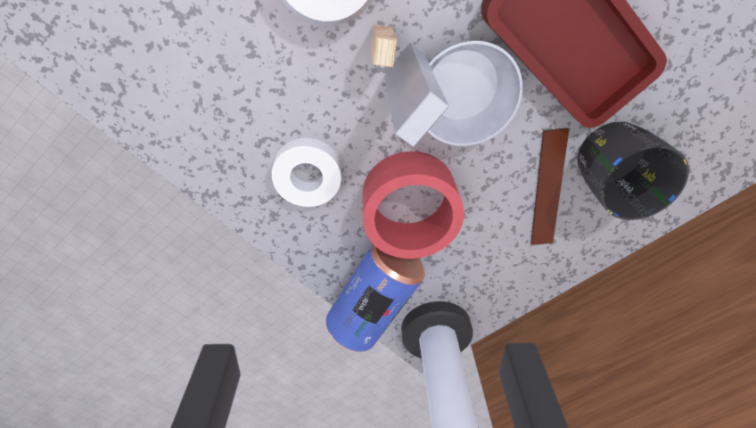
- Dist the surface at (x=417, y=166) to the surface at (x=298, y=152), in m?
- 0.11 m
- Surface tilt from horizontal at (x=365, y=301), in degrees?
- 31°
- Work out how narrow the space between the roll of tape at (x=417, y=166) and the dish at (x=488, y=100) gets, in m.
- 0.03 m
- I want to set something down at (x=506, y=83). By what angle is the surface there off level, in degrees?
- 61°
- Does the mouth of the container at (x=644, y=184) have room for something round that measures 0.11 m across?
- No
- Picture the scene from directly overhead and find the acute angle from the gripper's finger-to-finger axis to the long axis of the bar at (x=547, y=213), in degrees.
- 84°
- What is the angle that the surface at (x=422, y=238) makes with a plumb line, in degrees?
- 0°
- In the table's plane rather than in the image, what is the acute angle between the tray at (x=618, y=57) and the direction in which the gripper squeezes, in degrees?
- 41°
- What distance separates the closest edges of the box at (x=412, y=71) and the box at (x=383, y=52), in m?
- 0.01 m
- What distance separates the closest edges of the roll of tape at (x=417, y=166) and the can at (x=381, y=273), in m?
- 0.01 m
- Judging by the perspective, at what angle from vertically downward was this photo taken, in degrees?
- 34°
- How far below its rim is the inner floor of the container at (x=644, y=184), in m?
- 0.06 m
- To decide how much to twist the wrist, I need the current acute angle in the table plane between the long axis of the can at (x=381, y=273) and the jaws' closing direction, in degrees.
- 63°
